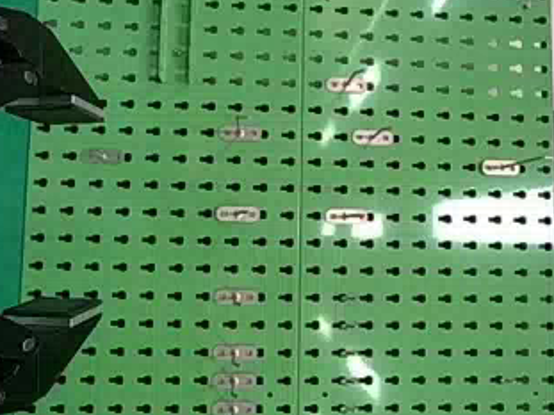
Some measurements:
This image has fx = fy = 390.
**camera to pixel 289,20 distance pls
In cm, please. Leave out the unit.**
80.9

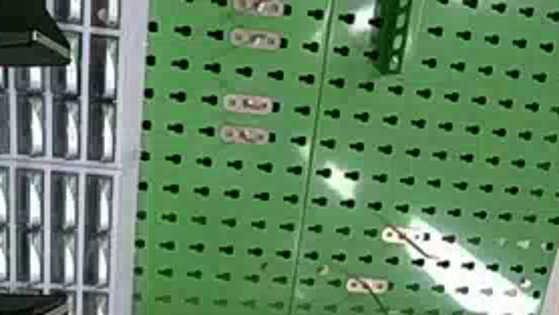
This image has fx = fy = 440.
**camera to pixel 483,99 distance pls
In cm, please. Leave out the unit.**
83.7

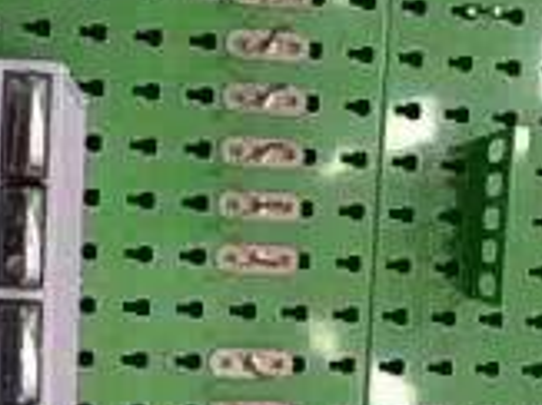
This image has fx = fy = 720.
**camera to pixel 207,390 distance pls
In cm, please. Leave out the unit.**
74.1

